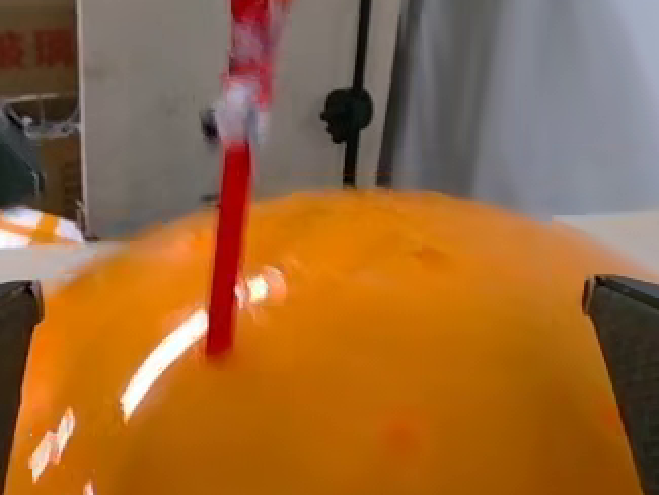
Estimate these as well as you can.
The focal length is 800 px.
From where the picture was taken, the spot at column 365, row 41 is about 106cm away.
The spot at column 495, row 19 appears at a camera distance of 105cm.
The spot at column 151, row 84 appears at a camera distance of 95cm.
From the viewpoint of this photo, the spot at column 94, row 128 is 96cm away.
